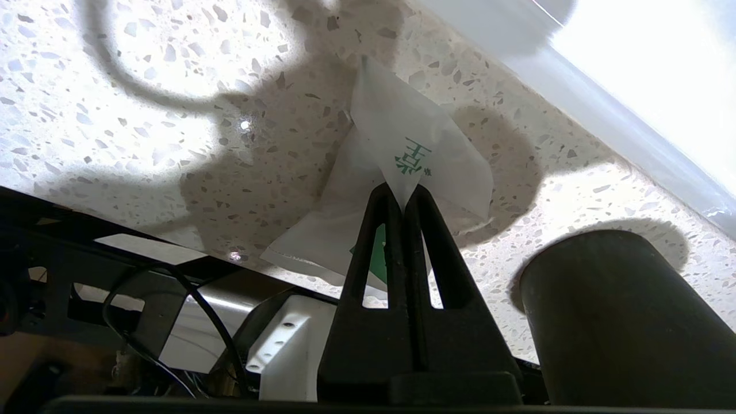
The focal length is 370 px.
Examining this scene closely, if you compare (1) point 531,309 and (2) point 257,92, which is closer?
(2) point 257,92

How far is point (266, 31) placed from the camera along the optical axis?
0.10 m

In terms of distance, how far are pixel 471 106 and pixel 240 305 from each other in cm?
26.4

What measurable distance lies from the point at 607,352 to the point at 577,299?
0.02 metres

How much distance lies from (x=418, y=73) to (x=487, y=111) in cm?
2.7

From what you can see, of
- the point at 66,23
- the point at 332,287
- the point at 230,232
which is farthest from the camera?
the point at 332,287

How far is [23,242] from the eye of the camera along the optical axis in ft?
0.86

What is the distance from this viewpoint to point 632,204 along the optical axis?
152 mm

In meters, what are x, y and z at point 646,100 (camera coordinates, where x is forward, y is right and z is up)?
(0.131, 0.098, 0.039)

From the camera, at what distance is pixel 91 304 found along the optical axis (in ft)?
1.07

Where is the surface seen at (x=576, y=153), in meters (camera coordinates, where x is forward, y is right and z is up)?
(0.135, 0.075, 0.021)

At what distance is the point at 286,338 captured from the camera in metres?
0.36

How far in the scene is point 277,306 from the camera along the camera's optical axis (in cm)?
34.5

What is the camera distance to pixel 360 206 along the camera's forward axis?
14.3 centimetres

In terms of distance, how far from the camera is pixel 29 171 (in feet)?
0.44

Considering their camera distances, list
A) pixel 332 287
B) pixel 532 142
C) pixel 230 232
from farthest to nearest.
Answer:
pixel 332 287, pixel 230 232, pixel 532 142

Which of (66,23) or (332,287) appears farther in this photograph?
(332,287)

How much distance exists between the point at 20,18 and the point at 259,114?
0.06 metres

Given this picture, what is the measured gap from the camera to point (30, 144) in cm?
12.6

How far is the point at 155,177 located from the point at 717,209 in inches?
9.11

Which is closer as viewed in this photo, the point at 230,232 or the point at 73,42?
the point at 73,42

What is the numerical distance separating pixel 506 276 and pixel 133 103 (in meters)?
0.17

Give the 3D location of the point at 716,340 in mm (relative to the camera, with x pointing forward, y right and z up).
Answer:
(121, 113, -42)
